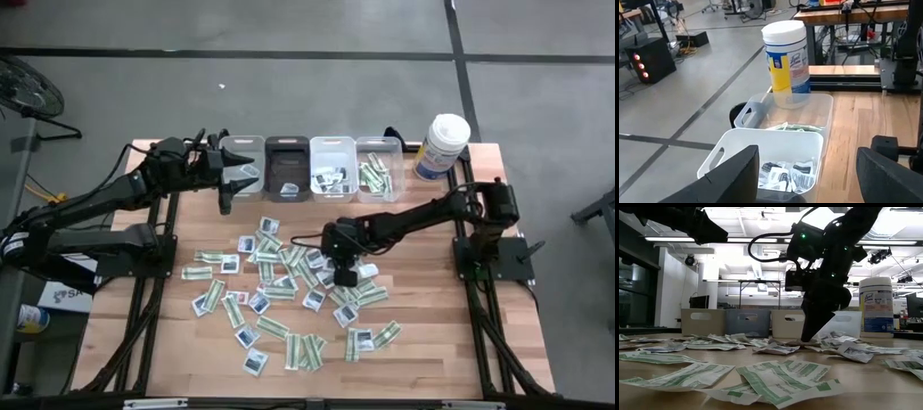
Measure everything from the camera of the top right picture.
Check the distance from my fingertips to the bins @ (774, 144). Reply in plain English. Answer: Distance is 0.365 meters.
